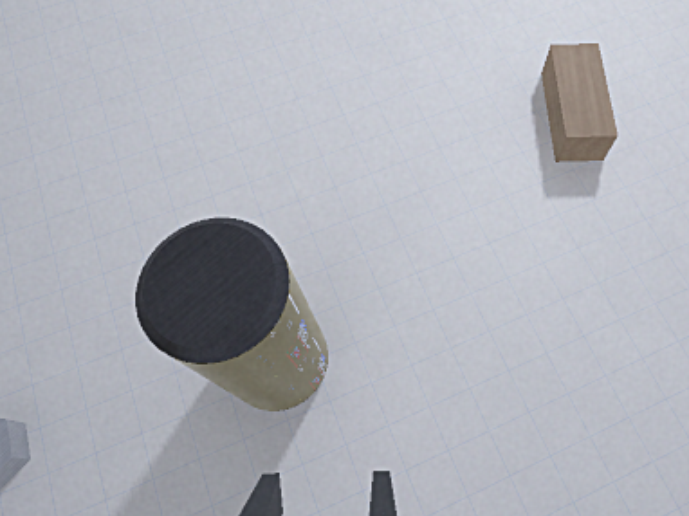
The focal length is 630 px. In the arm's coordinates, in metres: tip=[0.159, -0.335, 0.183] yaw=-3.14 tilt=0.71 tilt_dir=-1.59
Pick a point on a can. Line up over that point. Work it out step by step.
Can: pixel (233, 313)
Spot straight below the gripper: (369, 495)
Offset right in the picture ≈ -0.040 m
Offset up in the picture ≈ 0.056 m
Picture right, in the arm's axes = (cos(yaw), sin(yaw)) = (cos(-3.14), sin(-3.14)) = (-1.000, -0.002)
Picture up, in the arm's axes = (-sin(yaw), cos(yaw)) = (0.002, -1.000)
Move = offset right × picture right + offset up × picture up = -0.040 × (-1.000, -0.002) + 0.056 × (0.002, -1.000) = (0.040, -0.056) m
Goal = tip + move = (0.159, -0.335) + (0.040, -0.056) = (0.199, -0.391) m
Distance to move = √(0.040² + (-0.056)²) = 0.069 m
Lined up before moving (within 0.02 m)? 0.069 ≥ 0.02, so no
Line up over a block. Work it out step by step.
Block: pixel (578, 103)
Spot straight below the gripper: (369, 495)
Offset right in the picture ≈ 0.123 m
Offset up in the picture ≈ 0.211 m
Picture right, in the arm's axes = (cos(yaw), sin(yaw)) = (cos(-3.14), sin(-3.14)) = (-1.000, -0.002)
Picture up, in the arm's axes = (-sin(yaw), cos(yaw)) = (0.002, -1.000)
Move = offset right × picture right + offset up × picture up = 0.123 × (-1.000, -0.002) + 0.211 × (0.002, -1.000) = (-0.123, -0.211) m
Goal = tip + move = (0.159, -0.335) + (-0.123, -0.211) = (0.036, -0.546) m
Distance to move = √((-0.123)² + (-0.211)²) = 0.244 m
Lined up before moving (within 0.02 m)? 0.244 ≥ 0.02, so no
